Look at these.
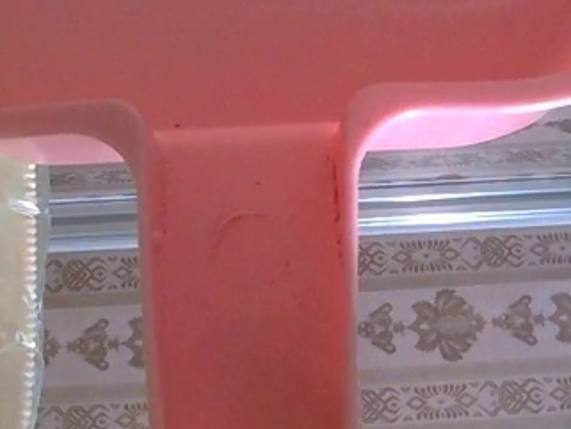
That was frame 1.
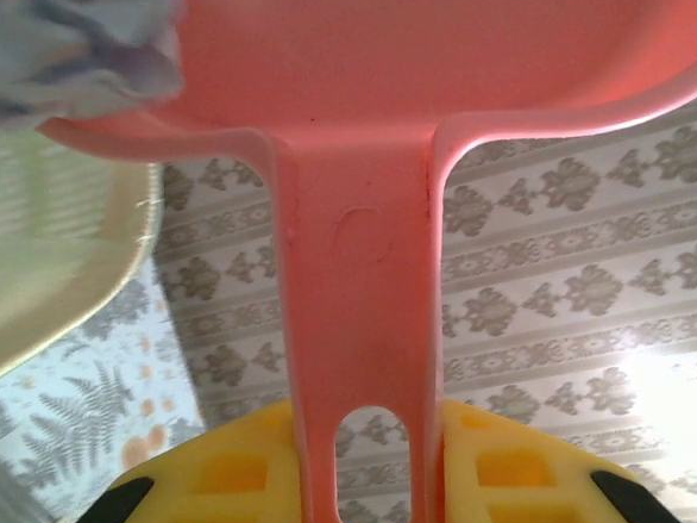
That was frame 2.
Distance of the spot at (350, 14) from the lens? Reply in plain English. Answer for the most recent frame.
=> The camera is 9.4 centimeters from the spot at (350, 14).
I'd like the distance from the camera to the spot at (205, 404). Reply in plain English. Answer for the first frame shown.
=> The camera is 7.6 centimeters from the spot at (205, 404).
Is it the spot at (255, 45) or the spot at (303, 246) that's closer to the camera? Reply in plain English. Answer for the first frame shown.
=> Closer: the spot at (303, 246)
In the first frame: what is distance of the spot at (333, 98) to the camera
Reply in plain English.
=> About 11.4 centimeters from the camera.
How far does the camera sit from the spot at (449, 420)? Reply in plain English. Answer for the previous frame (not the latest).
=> About 63.8 centimeters.
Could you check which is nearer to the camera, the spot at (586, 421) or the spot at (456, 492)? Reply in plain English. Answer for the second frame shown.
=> The spot at (456, 492) is in front.
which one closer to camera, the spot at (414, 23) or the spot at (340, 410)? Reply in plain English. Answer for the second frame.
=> It's the spot at (340, 410).
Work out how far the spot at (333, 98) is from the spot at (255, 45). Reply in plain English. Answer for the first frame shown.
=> Roughly 1.6 centimeters in a straight line.
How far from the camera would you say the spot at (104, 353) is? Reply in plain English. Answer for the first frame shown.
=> Close to 63.7 centimeters.
